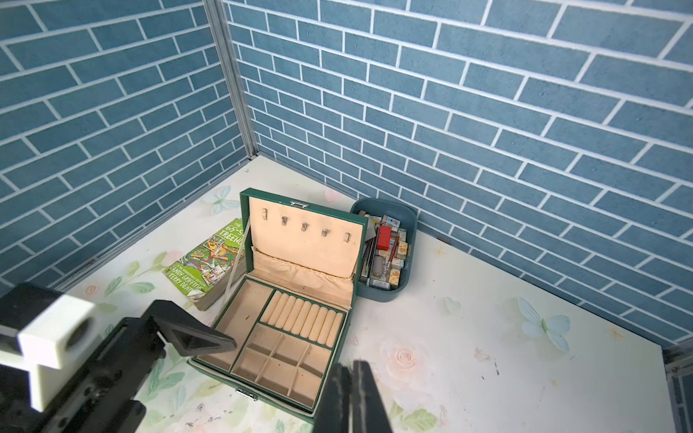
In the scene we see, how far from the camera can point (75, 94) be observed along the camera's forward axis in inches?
20.06

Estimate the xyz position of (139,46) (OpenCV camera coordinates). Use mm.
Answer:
(-458, -348, 570)

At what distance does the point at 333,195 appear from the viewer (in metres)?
0.78

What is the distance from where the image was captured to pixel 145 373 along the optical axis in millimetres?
229

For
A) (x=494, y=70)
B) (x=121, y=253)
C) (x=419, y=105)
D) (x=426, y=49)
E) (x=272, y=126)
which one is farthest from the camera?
(x=272, y=126)

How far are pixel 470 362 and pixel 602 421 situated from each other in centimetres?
22.4

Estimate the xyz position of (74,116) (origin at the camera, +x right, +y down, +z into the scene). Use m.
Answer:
(-0.552, -0.188, 0.517)

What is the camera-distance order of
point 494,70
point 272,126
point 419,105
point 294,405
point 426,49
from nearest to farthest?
point 294,405
point 494,70
point 426,49
point 419,105
point 272,126

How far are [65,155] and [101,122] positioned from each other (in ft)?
0.30

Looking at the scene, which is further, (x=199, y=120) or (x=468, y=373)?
(x=199, y=120)

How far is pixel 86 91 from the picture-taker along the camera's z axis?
0.52 metres

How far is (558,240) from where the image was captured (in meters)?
0.53

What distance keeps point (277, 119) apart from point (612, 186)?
2.588ft

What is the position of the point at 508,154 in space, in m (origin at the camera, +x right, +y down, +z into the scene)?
(0.307, -0.108, 0.493)

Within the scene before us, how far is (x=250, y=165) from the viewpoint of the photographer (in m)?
0.86

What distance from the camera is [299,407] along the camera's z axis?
37.9 cm

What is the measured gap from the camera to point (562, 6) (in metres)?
0.35

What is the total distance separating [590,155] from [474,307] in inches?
13.15

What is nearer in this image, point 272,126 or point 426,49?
point 426,49

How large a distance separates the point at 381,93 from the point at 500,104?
0.758 ft

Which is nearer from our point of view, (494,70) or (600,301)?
(494,70)

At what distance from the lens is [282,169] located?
2.806ft

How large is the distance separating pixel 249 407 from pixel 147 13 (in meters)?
0.77
